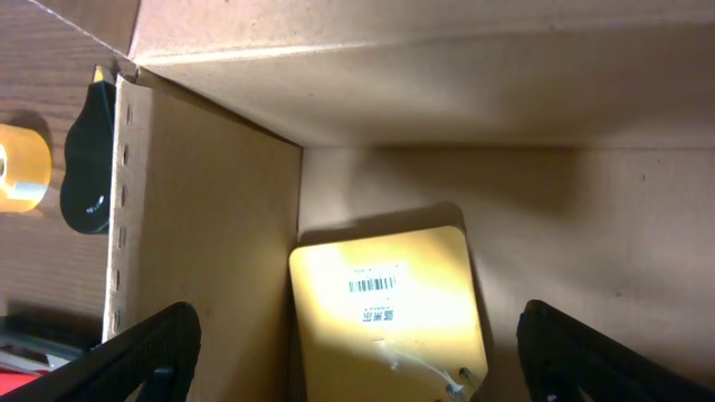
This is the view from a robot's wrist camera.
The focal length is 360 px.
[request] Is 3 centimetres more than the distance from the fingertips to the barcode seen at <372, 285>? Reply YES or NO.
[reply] NO
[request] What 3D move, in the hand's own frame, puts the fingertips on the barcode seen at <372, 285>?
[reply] 0.8 centimetres to the right, 2.6 centimetres down, 5.4 centimetres forward
